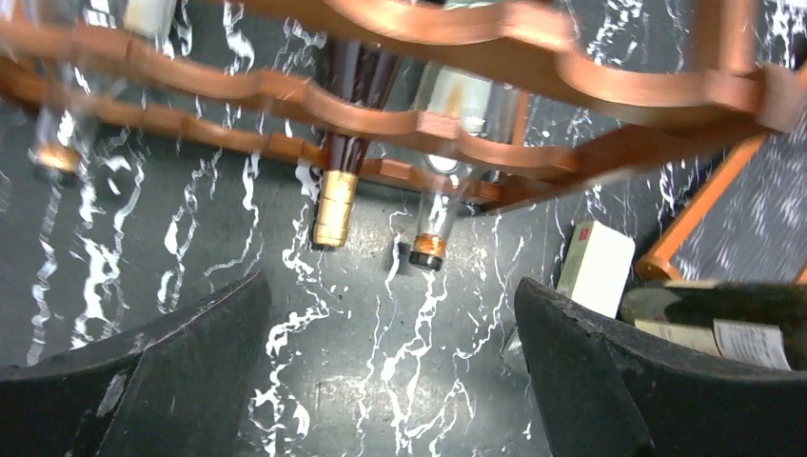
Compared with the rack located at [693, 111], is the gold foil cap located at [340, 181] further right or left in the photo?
Left.
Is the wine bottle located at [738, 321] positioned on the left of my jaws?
Nope.
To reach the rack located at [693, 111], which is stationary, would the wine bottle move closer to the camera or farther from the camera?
Closer.
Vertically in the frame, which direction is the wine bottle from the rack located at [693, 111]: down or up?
Down.
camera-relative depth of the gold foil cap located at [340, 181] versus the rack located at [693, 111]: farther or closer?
Farther.
